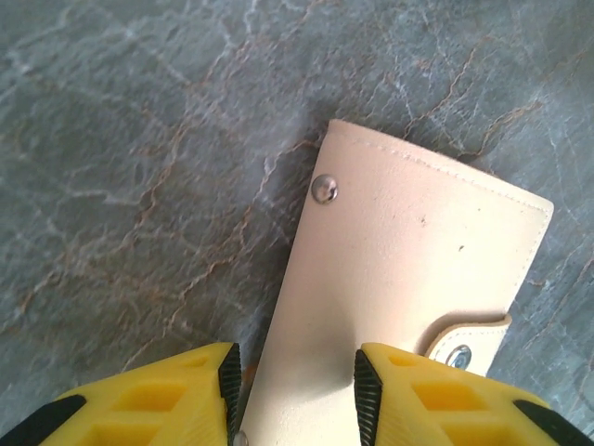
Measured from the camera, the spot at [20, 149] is 7cm away.
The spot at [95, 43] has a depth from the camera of 7cm.
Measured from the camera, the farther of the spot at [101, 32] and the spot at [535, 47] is the spot at [535, 47].
